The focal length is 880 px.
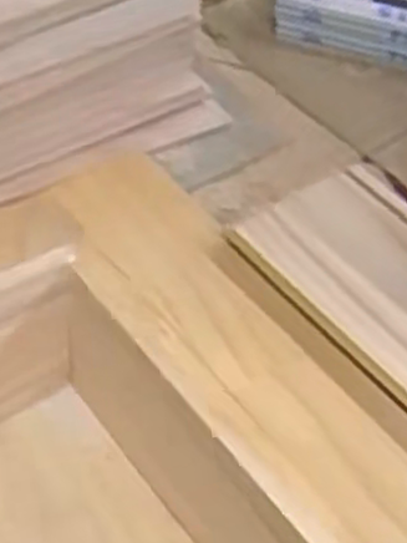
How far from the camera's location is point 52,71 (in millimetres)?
502

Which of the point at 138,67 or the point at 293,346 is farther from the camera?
the point at 138,67

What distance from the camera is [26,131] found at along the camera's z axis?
1.696 feet

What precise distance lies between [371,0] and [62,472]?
0.42 m

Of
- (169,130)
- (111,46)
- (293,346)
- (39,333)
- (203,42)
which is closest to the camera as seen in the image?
(39,333)

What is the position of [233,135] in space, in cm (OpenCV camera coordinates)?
(1.9, -8.9, 59.3)

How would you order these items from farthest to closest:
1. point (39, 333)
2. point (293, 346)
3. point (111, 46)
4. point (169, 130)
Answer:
point (169, 130), point (111, 46), point (293, 346), point (39, 333)

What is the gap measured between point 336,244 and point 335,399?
0.10m

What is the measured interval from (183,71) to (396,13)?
0.544 ft

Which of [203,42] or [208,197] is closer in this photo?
[208,197]

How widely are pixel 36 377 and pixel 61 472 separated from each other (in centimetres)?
4.4

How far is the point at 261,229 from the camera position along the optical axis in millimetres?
492

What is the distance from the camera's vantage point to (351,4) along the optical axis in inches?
25.51

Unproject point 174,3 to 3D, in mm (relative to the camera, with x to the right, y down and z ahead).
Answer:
(-18, -157, 538)

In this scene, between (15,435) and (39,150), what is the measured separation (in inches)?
8.00

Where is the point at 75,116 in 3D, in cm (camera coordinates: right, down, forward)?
(-7.7, -9.2, 53.5)

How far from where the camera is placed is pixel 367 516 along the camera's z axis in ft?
1.29

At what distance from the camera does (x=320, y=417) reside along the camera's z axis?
43.2 centimetres

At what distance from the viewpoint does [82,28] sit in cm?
49.7

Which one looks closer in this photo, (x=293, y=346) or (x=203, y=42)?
(x=293, y=346)

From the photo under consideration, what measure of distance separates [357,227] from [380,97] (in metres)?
0.16

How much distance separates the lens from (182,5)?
1.779 feet

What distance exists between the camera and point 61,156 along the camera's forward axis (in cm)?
54.5
